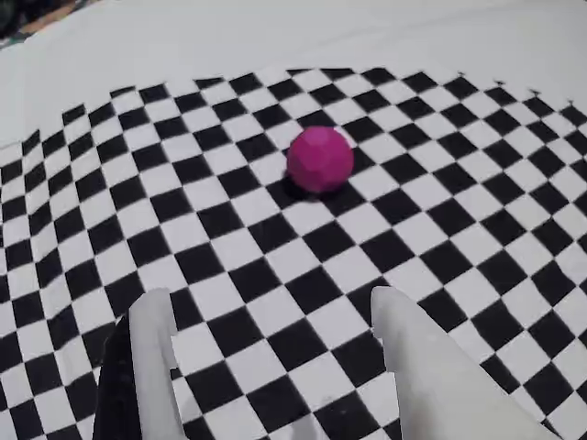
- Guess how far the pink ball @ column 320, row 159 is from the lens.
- Close to 24.0 cm.
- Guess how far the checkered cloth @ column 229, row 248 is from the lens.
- Close to 24.0 cm.
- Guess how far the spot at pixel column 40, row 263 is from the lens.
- Close to 23.4 cm.
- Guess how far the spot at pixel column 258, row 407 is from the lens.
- Close to 18.9 cm.
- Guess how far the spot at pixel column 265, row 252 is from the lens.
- Close to 23.9 cm.
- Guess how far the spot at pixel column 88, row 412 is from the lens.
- Close to 18.2 cm.
